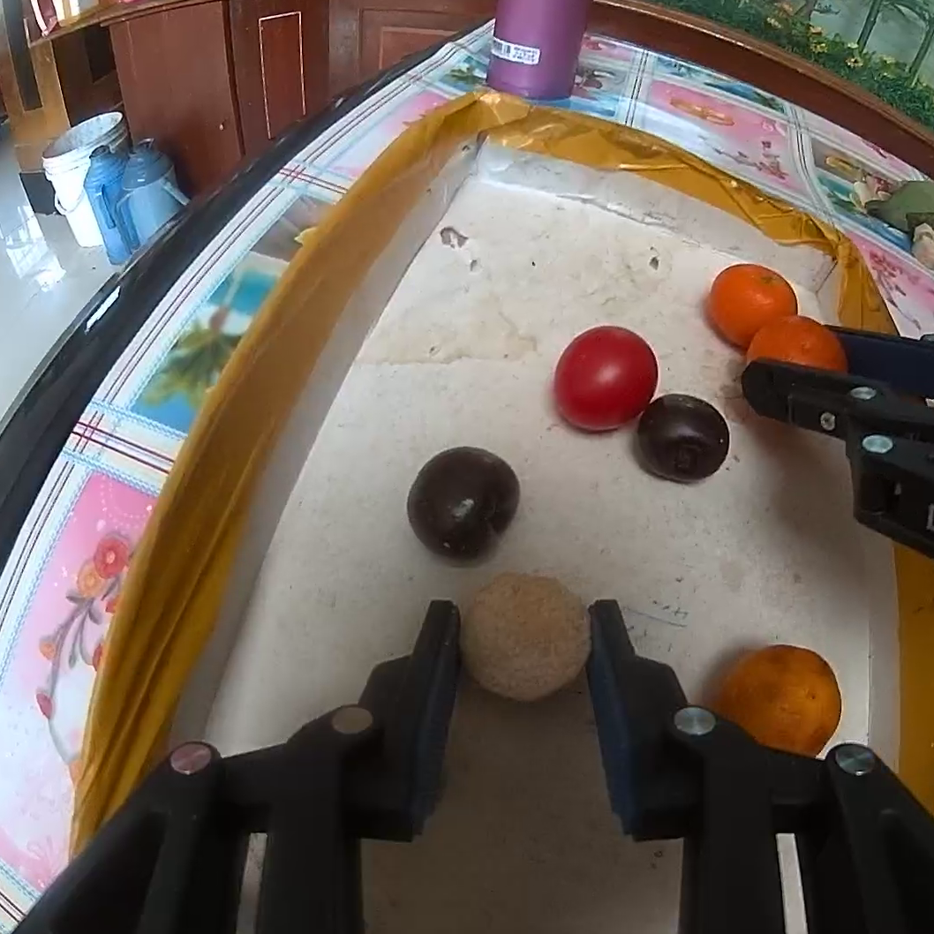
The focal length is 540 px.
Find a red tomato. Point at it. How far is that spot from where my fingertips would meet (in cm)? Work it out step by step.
Where the fingertips would meet: at (518, 619), depth ~ 13.1 cm
Red tomato: at (604, 381), depth ~ 14.6 cm
Forward = object depth - fingertip depth = 14.6 - 13.1 = 1.5 cm
Right of the fingertips ~ 2.3 cm
Down from the fingertips ~ -6.1 cm
Total distance = sqrt(forward**2 + right**2 + down**2) = sqrt(1.5**2 + 2.3**2 + (-6.1)**2) = 6.7 cm
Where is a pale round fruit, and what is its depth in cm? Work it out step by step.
Position in the image: (525, 640)
Opposite edges: (517, 700), (533, 576)
Span in pixels = sqrt((533 - 517)**2 + (700 - 576)**2) = 125 px
Actual span ~ 2.8 cm
Distance = focal length * actual span / span in pixels = 540 * 2.8 / 125 = 12.1 cm
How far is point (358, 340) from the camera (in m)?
0.16
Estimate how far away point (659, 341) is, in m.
0.19
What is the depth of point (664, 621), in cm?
13.6
